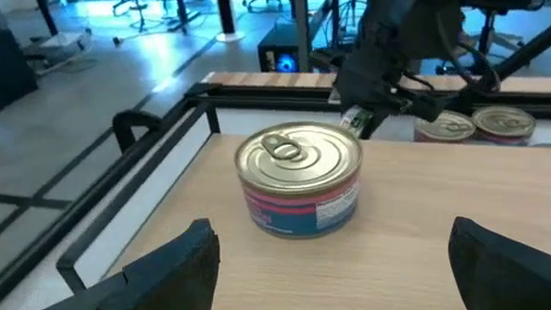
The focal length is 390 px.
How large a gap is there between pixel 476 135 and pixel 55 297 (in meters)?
0.585

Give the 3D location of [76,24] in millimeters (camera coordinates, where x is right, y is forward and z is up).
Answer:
(-2453, 4992, 1606)

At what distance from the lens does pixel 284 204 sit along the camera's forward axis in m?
0.239

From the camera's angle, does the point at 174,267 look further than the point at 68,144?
No

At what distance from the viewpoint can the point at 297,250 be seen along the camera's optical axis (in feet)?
0.801

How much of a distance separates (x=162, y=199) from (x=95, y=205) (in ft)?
0.970

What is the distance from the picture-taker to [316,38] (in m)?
2.634

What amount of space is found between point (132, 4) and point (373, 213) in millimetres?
5679

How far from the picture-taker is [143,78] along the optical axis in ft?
11.621

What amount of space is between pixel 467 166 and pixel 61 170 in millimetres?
2501

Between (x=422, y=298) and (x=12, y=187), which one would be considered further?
(x=12, y=187)

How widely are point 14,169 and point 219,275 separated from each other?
105.83 inches

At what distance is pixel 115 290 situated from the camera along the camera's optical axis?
6.7 cm

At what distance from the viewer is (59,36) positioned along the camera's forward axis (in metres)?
4.354

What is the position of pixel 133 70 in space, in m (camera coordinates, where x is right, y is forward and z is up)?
(-1.324, 3.753, 0.793)

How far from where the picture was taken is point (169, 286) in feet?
0.242

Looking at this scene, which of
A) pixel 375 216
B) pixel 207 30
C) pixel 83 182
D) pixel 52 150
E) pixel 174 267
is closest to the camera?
pixel 174 267

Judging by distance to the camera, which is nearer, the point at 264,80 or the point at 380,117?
the point at 380,117

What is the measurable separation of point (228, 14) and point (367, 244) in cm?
411.7

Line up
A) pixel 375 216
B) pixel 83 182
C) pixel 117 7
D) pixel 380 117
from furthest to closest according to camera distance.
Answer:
pixel 117 7 → pixel 83 182 → pixel 380 117 → pixel 375 216

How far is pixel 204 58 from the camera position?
3773mm

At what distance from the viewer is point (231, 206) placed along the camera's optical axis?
29.0 cm

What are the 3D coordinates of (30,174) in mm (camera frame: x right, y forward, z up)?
(-1443, 2360, -116)
